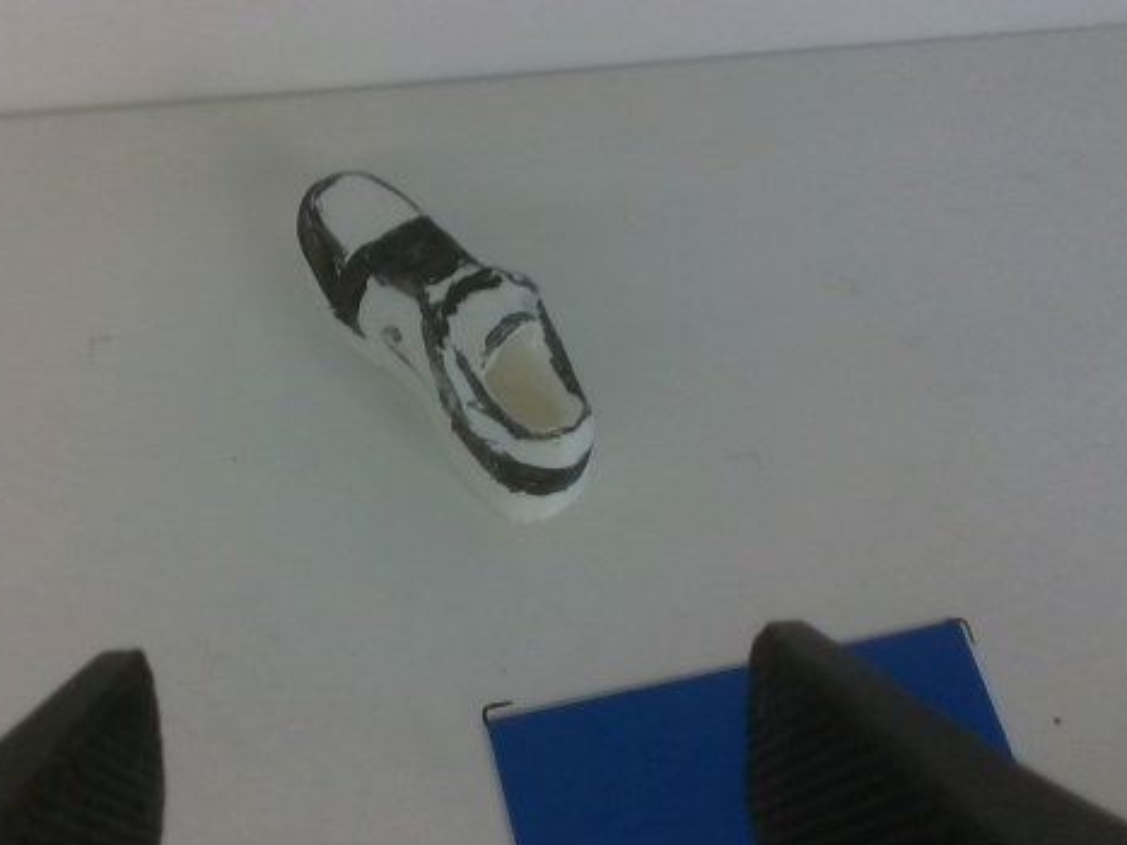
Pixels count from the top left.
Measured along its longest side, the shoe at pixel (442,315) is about 6.3 inches.
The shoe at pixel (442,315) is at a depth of 15.4 inches.
